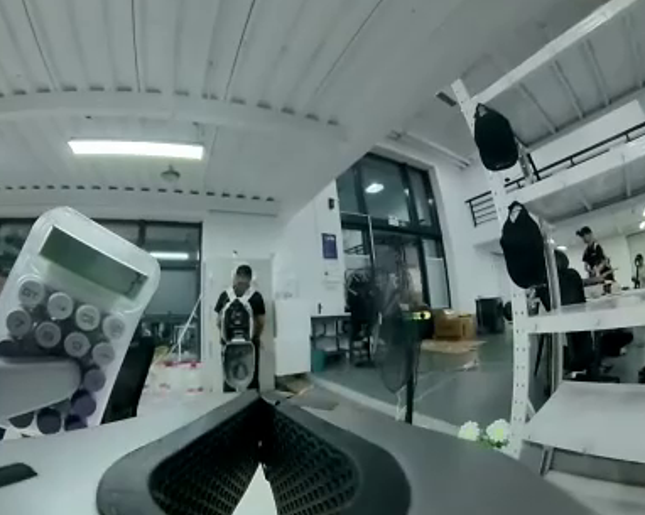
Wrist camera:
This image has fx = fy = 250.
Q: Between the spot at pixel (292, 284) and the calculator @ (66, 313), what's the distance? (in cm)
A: As the crow flies, the spot at pixel (292, 284) to the calculator @ (66, 313) is 376 centimetres.
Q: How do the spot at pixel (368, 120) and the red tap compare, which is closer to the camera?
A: I'd need a view that shows the red tap, and this one doesn't.
